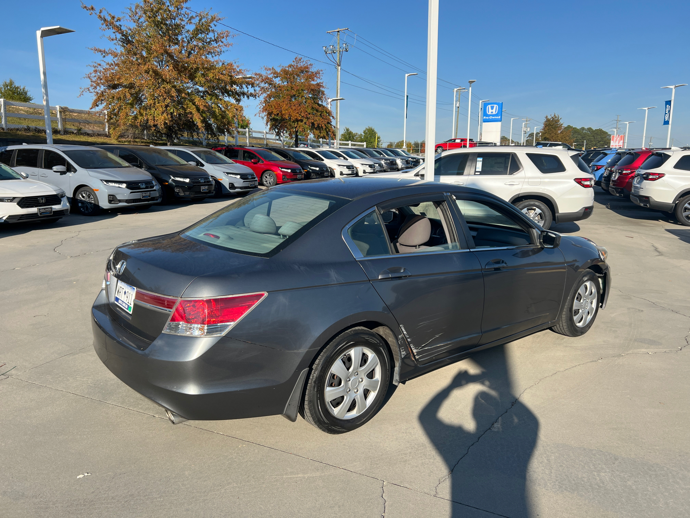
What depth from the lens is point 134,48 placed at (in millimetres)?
22453

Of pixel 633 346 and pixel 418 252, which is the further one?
pixel 633 346

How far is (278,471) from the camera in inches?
114

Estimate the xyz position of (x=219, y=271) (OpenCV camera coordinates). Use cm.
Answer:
(-69, 7, 281)

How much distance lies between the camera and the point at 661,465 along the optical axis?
9.82 ft

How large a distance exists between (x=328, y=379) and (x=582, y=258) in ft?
9.82

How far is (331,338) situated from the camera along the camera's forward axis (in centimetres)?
301

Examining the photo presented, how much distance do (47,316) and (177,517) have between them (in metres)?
3.70

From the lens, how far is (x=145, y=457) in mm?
2986

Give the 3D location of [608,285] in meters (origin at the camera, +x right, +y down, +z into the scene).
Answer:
(2.70, 0.28, 5.26)

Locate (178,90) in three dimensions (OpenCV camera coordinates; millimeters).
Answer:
(-7342, -7457, 22672)

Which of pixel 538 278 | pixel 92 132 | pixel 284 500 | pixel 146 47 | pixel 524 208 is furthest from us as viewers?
pixel 92 132

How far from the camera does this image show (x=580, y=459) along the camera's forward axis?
3047 mm

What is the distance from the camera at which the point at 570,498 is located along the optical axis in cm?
271

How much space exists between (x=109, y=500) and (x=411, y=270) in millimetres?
2160

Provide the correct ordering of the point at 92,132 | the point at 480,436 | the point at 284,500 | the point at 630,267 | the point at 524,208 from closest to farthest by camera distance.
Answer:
the point at 284,500, the point at 480,436, the point at 630,267, the point at 524,208, the point at 92,132

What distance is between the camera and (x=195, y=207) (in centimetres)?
1488

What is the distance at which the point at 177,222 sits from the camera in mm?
11773

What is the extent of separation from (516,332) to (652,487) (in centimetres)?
163

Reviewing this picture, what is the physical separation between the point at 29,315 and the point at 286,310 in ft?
12.8

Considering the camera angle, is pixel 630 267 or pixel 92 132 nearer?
pixel 630 267

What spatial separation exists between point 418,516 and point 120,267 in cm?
226
